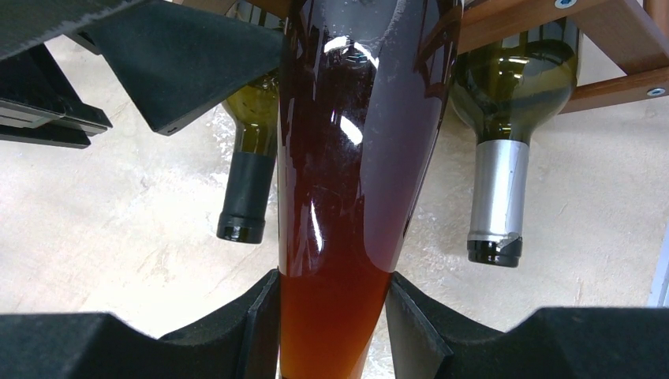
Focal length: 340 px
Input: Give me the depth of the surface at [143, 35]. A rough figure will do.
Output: 16 centimetres or so.
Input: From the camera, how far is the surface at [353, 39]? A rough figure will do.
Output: About 11 centimetres from the camera.
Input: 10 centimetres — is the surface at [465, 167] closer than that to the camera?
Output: no
